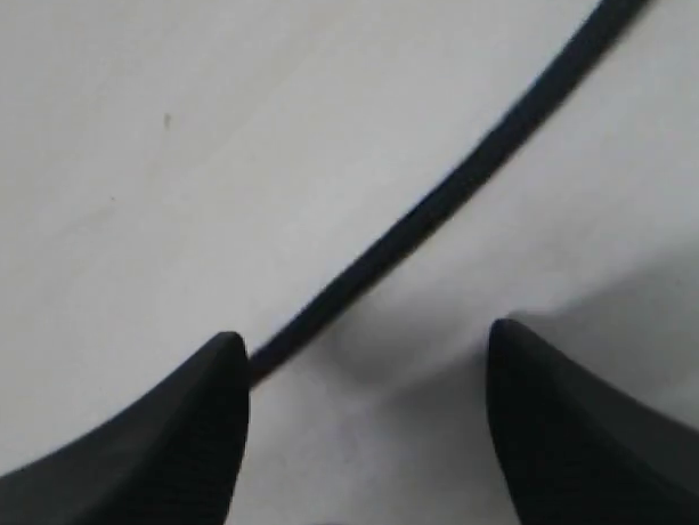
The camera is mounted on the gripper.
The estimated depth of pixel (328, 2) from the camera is 14 centimeters.
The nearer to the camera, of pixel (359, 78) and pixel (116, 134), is pixel (359, 78).
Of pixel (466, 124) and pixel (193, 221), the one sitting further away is pixel (193, 221).
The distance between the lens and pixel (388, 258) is 13 centimeters.
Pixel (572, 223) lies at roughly 12 centimeters from the camera.
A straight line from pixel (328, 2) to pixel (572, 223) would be 8 centimeters long.
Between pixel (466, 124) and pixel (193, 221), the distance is 8 centimeters.
